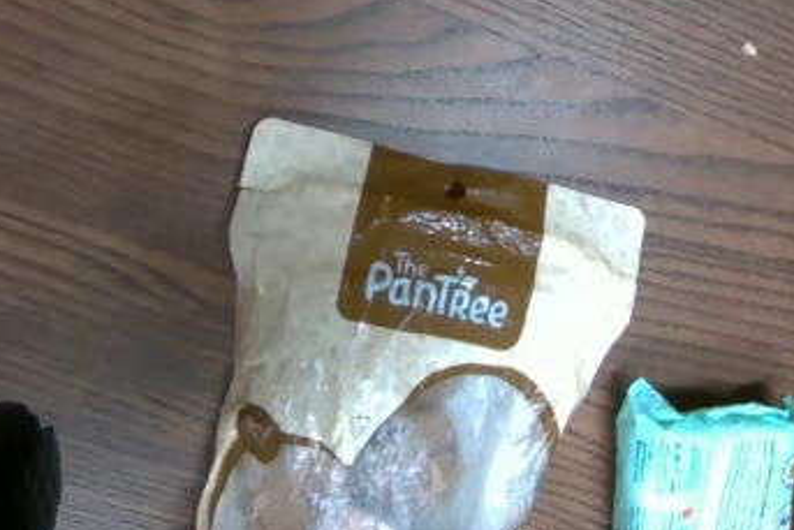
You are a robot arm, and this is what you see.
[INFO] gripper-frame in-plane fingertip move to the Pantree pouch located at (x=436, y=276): right by 0.4 inches, then down by 3.0 inches
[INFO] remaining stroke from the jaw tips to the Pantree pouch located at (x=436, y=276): 6.2 inches
